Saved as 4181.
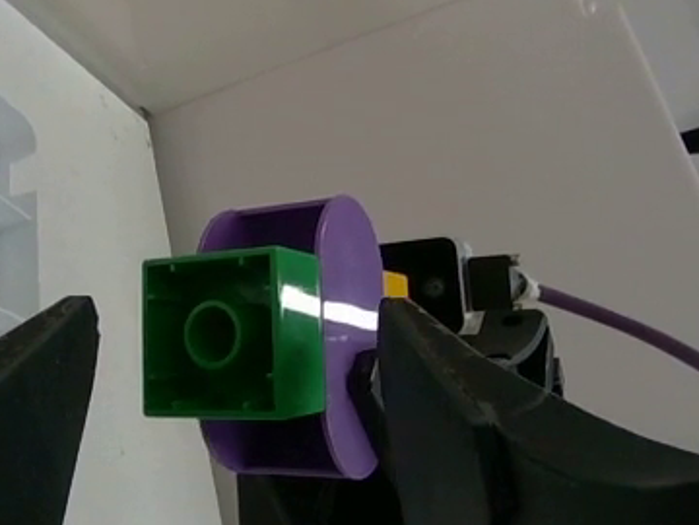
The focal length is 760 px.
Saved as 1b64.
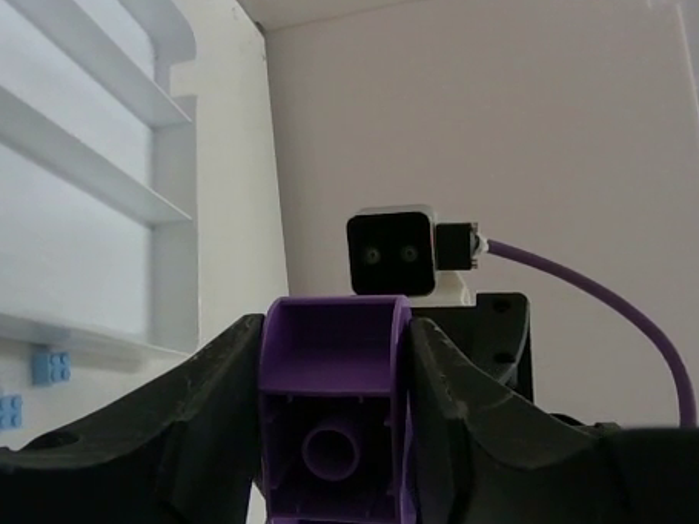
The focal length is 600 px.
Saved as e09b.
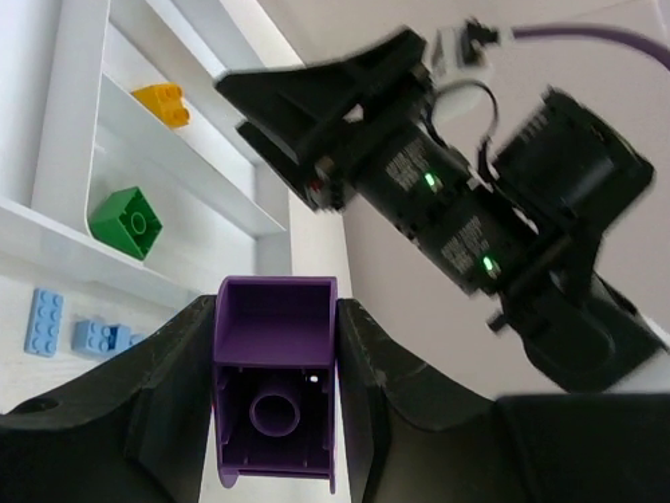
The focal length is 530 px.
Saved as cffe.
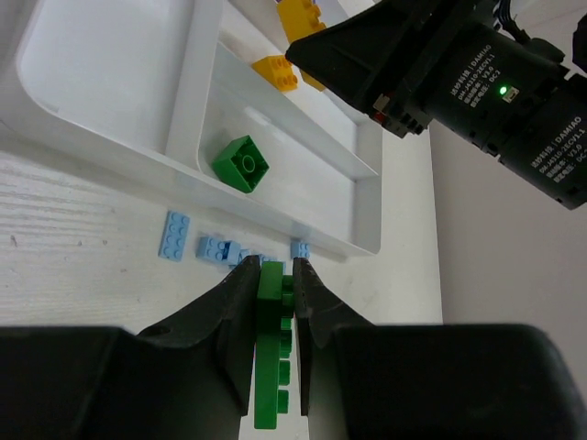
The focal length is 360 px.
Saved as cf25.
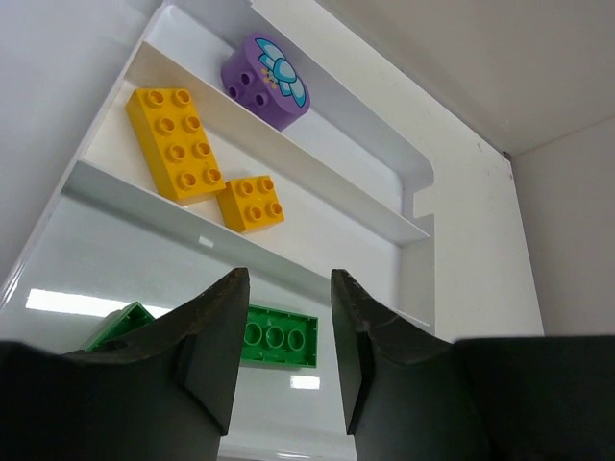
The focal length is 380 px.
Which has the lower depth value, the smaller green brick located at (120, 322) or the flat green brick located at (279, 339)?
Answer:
the smaller green brick
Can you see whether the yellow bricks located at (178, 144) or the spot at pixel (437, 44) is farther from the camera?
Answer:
the spot at pixel (437, 44)
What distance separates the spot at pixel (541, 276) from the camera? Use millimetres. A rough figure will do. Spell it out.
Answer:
five hundred seventy-six millimetres
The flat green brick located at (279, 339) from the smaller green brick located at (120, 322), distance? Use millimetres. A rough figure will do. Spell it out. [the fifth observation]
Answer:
ninety-five millimetres
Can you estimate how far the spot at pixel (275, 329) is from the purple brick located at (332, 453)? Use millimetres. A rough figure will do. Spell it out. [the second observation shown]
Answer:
thirty-two millimetres
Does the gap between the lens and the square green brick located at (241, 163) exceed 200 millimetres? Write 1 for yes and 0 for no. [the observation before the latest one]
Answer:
1
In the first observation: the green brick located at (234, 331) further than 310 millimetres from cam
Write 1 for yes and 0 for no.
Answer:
0
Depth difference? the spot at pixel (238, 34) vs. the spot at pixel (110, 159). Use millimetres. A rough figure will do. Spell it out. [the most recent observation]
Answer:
seventy millimetres
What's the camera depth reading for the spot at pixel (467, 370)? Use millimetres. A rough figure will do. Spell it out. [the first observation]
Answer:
one hundred six millimetres
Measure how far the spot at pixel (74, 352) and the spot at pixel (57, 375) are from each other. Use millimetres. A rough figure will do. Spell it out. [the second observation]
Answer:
thirty-two millimetres
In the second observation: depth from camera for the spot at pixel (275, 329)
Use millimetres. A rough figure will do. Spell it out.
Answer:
one hundred forty-one millimetres
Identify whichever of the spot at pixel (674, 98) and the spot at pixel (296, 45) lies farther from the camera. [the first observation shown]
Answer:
the spot at pixel (674, 98)
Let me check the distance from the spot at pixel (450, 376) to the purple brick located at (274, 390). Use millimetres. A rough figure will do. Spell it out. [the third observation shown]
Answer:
six hundred ninety-nine millimetres
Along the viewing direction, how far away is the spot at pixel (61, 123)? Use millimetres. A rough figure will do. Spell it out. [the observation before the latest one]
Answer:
one hundred sixty millimetres
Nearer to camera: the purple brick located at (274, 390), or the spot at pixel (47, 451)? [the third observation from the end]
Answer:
the spot at pixel (47, 451)
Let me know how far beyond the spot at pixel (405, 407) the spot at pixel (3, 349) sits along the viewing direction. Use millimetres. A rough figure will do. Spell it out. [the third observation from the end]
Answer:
one hundred fifty-seven millimetres
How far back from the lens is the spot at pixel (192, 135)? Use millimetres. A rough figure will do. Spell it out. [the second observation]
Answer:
four hundred sixty-one millimetres
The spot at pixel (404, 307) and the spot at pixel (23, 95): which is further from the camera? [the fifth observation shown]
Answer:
the spot at pixel (404, 307)
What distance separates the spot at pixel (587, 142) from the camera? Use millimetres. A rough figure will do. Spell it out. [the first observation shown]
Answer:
eight hundred three millimetres
